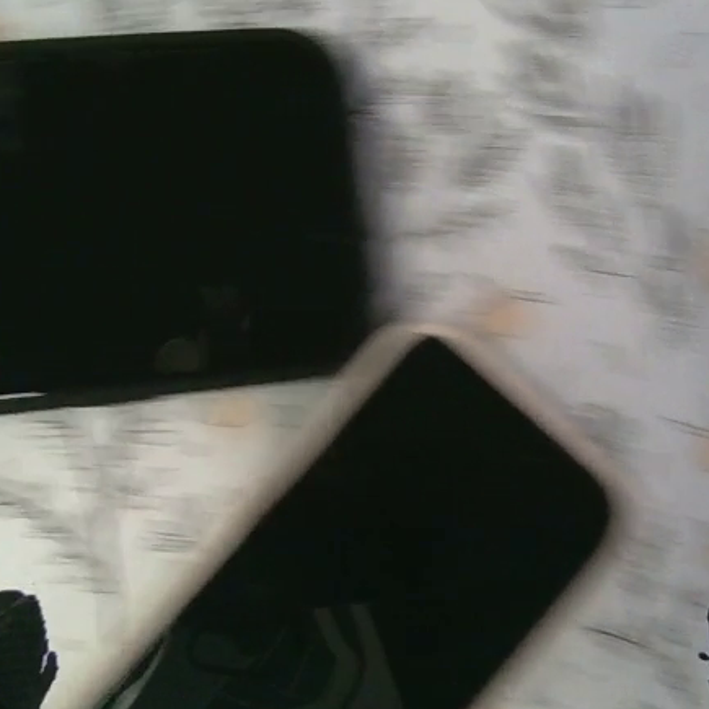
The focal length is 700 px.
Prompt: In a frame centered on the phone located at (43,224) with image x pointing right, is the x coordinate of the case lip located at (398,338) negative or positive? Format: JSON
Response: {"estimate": "positive"}

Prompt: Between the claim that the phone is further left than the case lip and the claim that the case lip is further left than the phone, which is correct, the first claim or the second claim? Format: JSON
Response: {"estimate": "the first claim"}

